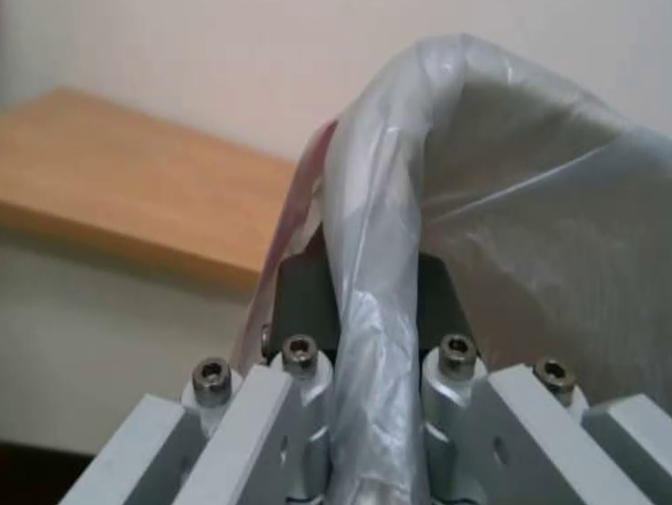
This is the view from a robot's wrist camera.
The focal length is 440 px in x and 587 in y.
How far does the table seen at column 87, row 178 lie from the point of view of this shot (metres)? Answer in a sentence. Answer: The camera is separated from the table seen at column 87, row 178 by 0.35 m.
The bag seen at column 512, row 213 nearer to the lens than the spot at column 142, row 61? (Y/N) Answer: Y
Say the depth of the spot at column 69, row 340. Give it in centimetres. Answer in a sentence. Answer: The range from the camera to the spot at column 69, row 340 is 32 cm.
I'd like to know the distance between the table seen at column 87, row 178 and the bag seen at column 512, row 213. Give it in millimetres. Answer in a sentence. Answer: The direct distance between the table seen at column 87, row 178 and the bag seen at column 512, row 213 works out to 332 mm.
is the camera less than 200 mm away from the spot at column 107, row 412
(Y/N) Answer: N
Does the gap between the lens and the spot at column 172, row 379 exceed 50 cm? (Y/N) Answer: N
